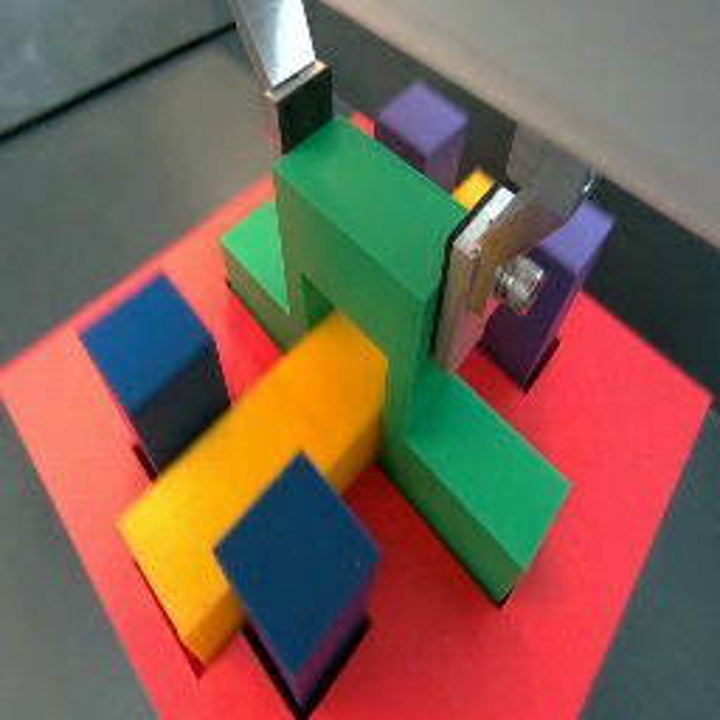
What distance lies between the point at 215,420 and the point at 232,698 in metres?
0.069

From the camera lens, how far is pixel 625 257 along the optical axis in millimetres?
267

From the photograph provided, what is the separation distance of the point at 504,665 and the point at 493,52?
0.143m

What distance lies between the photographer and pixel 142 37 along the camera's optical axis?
0.385 metres

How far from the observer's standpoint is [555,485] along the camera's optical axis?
14.6cm

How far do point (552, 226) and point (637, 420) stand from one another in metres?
0.139

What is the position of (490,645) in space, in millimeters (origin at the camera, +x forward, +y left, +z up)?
(151, -48, -74)

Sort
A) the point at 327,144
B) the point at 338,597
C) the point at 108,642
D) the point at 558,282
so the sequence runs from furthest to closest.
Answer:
the point at 108,642, the point at 558,282, the point at 327,144, the point at 338,597

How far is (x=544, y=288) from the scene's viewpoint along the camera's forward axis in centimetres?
16.8

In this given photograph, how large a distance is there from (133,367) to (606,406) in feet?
0.629

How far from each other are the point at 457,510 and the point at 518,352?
7.0 centimetres

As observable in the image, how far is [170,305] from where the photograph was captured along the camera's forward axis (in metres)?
0.140

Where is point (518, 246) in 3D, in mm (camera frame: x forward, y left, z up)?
(98, -37, 19)

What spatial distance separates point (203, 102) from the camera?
0.374m

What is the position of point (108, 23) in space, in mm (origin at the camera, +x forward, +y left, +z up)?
(371, 208, 215)

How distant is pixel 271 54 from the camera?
128 millimetres

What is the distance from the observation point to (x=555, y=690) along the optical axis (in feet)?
0.478

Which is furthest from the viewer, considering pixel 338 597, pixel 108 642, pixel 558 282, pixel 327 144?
pixel 108 642

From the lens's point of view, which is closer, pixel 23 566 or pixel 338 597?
pixel 338 597

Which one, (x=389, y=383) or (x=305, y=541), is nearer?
(x=305, y=541)

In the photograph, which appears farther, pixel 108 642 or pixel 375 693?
pixel 108 642

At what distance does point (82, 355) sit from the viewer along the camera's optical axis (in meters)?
0.194

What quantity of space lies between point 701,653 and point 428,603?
150 millimetres
